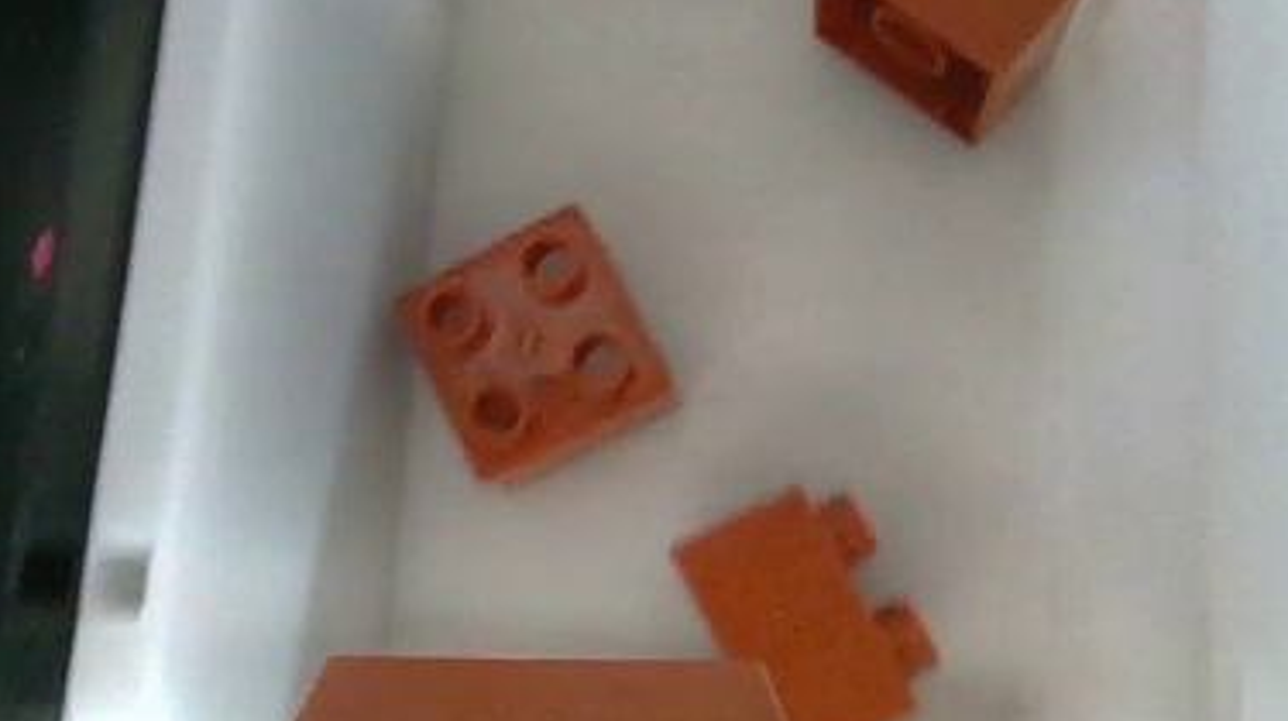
Question: How far is the orange brick at 534,338 from me, looking through this camera?
Answer: I'd say 194 millimetres.

Question: Looking at the orange brick at 534,338, how wide is it?
Answer: Roughly 31 millimetres.

